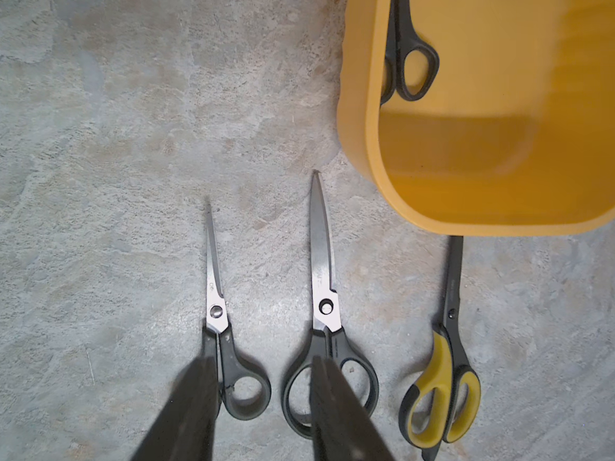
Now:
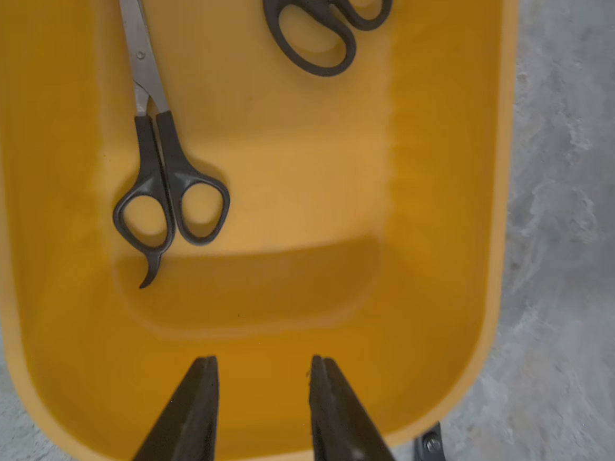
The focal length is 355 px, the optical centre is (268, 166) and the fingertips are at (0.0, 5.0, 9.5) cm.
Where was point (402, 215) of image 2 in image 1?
[559, 94]
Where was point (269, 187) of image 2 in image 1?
[463, 61]
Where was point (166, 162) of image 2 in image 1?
[401, 29]
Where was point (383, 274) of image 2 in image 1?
[533, 143]
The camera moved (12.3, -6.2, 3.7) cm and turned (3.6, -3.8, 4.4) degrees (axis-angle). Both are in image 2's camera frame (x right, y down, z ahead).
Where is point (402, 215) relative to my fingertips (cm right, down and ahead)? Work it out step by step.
Same point in image 1: (559, 94)
Lens distortion: small
Corrected for the turn = (559, 94) rotated by (-3.6, 3.8, -4.4) degrees = (590, 89)
Disparity in x = 590 − 402 = 188 px
Pixels from centre = 590 − 268 = 322 px
Depth = (focal length × move right − pixels from centre × move ahead) ÷ disparity = (355 × 12.3 − 322 × 3.7) ÷ 188 = (4366.5 − 1191.4) ÷ 188 = 3175.1 ÷ 188 = 16.9 cm
Right of the camera = (x − centre x) × depth ÷ focal length = (402 − 268) × 16.9 ÷ 355 = 6.4 cm
Down from the camera = (y − centre y) × depth ÷ focal length = (215 − 166) × 16.9 ÷ 355 = 2.3 cm
From the fingertips = (right, down, depth) − fingertips = (6.4, 2.3, 16.9) − (0.0, 5.0, 9.5) = (6.4, -2.7, 7.4) cm
Between the fingers? no
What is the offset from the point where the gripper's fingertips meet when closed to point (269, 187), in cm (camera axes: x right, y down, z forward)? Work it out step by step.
Same point in image 1: (463, 61)
Lens distortion: small
Corrected for the turn = (463, 61) rotated by (-3.6, 3.8, -4.4) degrees = (483, 66)
Disparity in x = 483 − 269 = 214 px
Pixels from centre = 483 − 268 = 215 px
Depth = (focal length × move right − pixels from centre × move ahead) ÷ disparity = (355 × 12.3 − 215 × 3.7) ÷ 214 = (4366.5 − 795.5) ÷ 214 = 3571 ÷ 214 = 16.7 cm
Right of the camera = (x − centre x) × depth ÷ focal length = (269 − 268) × 16.7 ÷ 355 = 0.0 cm
Down from the camera = (y − centre y) × depth ÷ focal length = (187 − 166) × 16.7 ÷ 355 = 1.0 cm
From the fingertips = (right, down, depth) − fingertips = (0.0, 1.0, 16.7) − (0.0, 5.0, 9.5) = (0.0, -4.0, 7.2) cm
Between the fingers? no
